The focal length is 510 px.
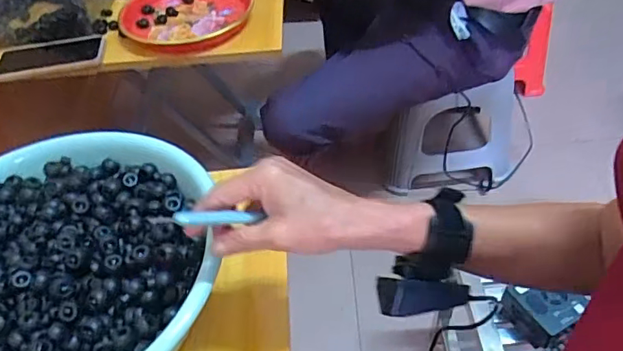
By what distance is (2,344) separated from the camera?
15.48 inches

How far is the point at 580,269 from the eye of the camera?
373 mm

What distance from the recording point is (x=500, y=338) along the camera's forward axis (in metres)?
0.647

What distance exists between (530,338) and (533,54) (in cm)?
91.9

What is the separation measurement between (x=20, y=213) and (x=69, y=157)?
7.5 centimetres

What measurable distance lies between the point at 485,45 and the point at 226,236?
0.715m

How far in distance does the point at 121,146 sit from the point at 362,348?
0.595 m

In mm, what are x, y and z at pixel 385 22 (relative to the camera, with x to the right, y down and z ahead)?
(143, -296, 995)

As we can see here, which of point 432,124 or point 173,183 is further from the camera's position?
point 432,124

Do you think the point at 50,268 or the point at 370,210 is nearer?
the point at 370,210

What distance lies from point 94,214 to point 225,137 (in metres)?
0.972

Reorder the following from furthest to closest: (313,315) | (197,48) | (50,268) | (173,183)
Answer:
(313,315) → (197,48) → (173,183) → (50,268)

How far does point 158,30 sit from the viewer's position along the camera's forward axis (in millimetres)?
833

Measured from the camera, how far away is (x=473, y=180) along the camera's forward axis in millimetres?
1196

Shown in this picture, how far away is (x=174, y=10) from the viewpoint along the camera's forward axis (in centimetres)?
87.1

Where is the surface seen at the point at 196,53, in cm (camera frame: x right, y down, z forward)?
(-17.8, -18.9, 79.5)

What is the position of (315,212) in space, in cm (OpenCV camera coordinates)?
(0.3, 2.5, 35.4)

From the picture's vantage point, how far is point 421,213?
369mm

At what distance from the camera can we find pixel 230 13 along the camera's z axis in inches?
33.97

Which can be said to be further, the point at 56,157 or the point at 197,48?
the point at 197,48

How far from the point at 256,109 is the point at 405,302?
39.67 inches

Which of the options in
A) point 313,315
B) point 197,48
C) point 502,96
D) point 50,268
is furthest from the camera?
point 502,96

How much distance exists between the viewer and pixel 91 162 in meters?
0.531
